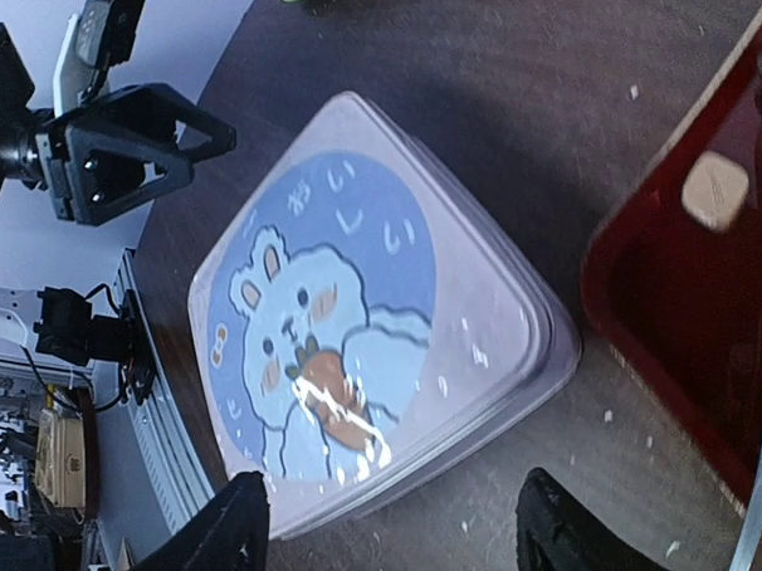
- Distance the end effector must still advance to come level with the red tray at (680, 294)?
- 6.5 centimetres more.
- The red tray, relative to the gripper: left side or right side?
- Pretty sure it's right.
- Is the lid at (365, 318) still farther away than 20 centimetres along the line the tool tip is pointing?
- no
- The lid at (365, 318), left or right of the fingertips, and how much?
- My estimate is 0.9 centimetres to the left.
